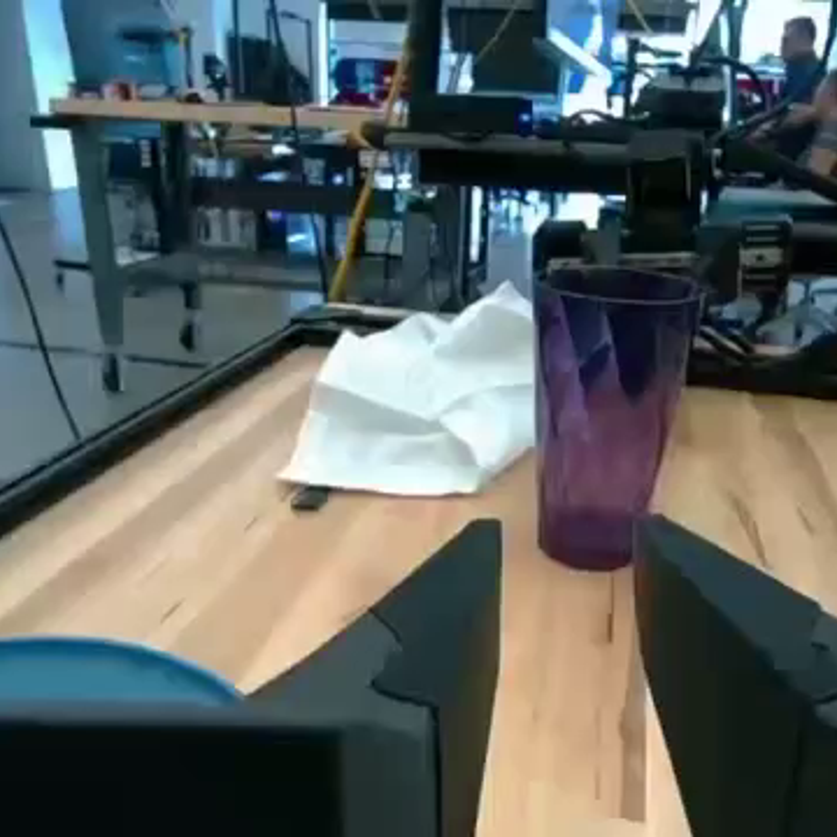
Q1. Which way is the cup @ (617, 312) from the fingertips, left or right, and how far, in centimetres?
A1. right by 4.5

Q2. If I'm looking through this camera, how far away is the cup, in centimetres? Digits only.
A2. 36.6

